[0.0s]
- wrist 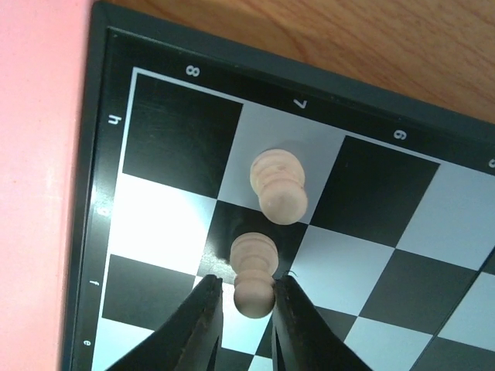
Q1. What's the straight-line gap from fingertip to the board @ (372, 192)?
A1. Close to 0.050 meters.

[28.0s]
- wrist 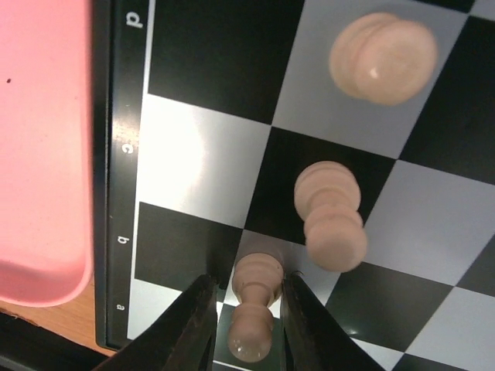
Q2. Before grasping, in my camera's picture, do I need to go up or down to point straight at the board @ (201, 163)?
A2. The answer is up.

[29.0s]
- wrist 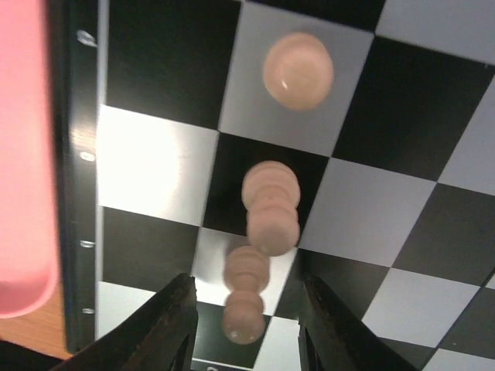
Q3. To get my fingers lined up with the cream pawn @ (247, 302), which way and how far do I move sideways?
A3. Something like 0.001 meters to the left.

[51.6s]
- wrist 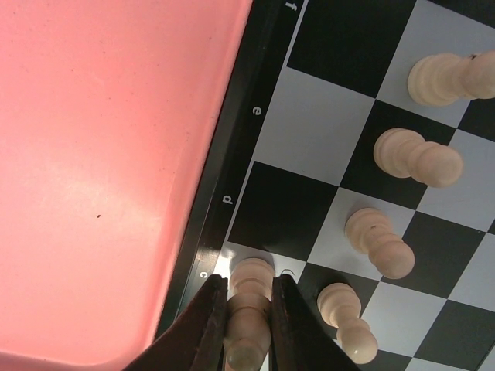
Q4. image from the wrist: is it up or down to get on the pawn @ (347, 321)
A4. It has to go down to point at the pawn @ (347, 321).

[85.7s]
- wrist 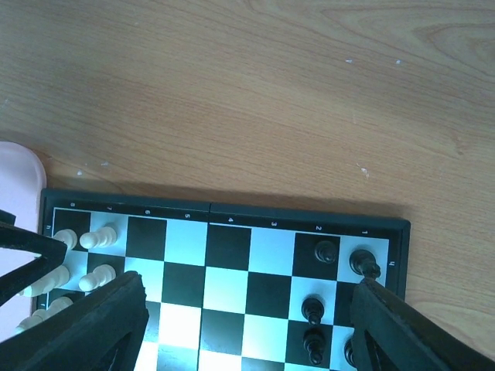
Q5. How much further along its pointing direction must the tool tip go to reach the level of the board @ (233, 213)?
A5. 0.121 meters along the approach axis.

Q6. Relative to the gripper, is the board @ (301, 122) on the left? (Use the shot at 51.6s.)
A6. No.

